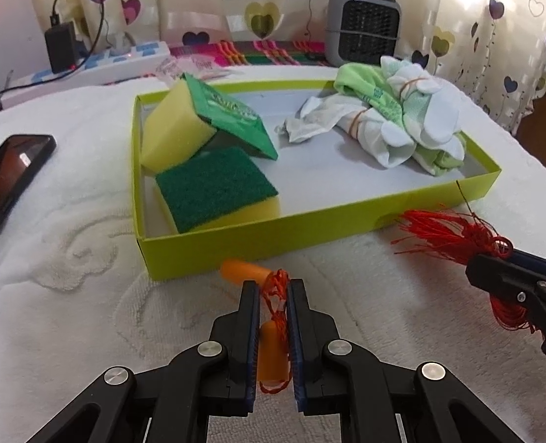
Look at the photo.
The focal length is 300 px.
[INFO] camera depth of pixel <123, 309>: 13.8 cm
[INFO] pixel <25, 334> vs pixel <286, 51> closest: Pixel <25, 334>
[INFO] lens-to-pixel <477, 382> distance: 12.5 cm
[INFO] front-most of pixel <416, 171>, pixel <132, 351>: Pixel <132, 351>
